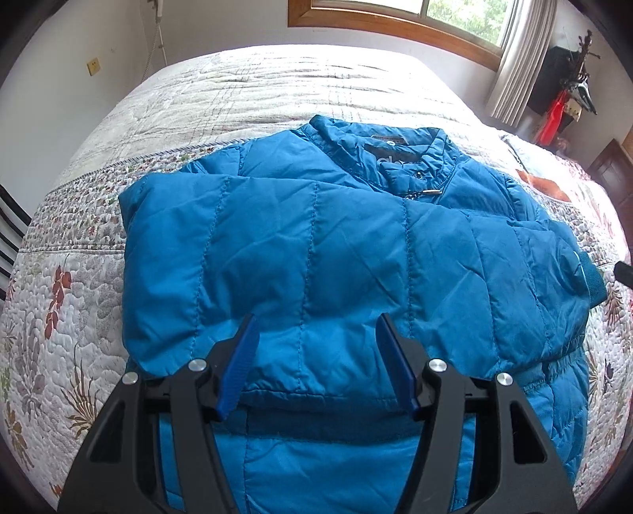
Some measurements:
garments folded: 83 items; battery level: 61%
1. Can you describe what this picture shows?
A folded blue puffy jacket lies on a bed with a patterned quilt, with two black gripper jaws in front of it and a window behind.
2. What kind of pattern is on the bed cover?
Leaves and flowers
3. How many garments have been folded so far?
83 garments have been folded so far.
4. Which of point (421,269) or the bed @ (277,91) is the shorter distance from the camera? Reply in plain English.
Point (421,269).
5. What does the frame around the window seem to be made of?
The window frame seems to be made of wood.
6. how far away is the blue padded jacket @ (317,245) from the camera in this shot
Roughly is fine. Reply in plain English.
15cm from the camera.
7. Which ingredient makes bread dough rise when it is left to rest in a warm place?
Yeast
8. Checking: how far is point (415,162) from my camera right now? Roughly is fine. Reply in plain English.
24cm, roughly.
9. Which of point (331,80) or point (352,193) is the shorter distance from the camera? Reply in plain English.
Point (352,193).
